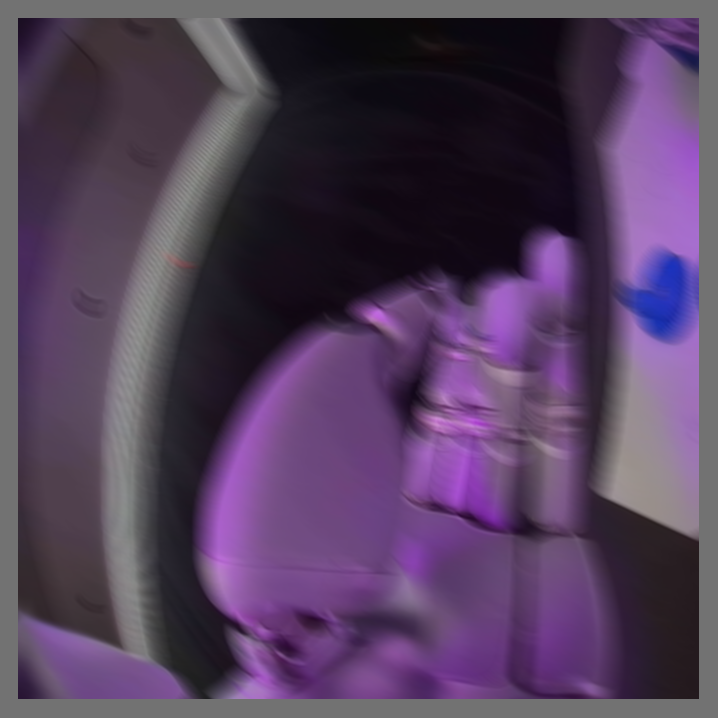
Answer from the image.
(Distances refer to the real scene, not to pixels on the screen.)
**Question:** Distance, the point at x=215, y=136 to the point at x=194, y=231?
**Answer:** 51.3 cm

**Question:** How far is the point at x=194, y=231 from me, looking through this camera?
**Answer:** 127.3 cm

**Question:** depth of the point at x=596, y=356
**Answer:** 20.5 cm

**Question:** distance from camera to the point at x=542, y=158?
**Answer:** 49.0 cm

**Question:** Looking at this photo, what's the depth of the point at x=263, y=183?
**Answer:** 104.2 cm

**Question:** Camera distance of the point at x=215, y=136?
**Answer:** 119.1 cm

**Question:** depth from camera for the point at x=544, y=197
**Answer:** 48.3 cm

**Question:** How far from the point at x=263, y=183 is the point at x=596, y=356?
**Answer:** 132.2 cm

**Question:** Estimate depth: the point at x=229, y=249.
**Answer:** 106.7 cm

